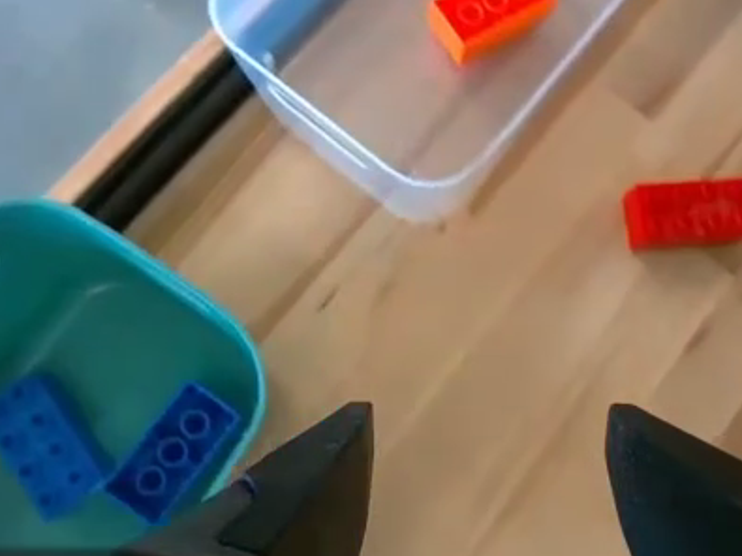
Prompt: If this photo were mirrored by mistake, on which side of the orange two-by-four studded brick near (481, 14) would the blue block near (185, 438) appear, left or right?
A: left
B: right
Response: B: right

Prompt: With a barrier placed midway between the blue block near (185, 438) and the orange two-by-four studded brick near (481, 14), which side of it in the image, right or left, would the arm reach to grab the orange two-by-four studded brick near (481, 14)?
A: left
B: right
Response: B: right

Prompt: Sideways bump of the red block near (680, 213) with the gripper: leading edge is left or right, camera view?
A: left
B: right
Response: B: right

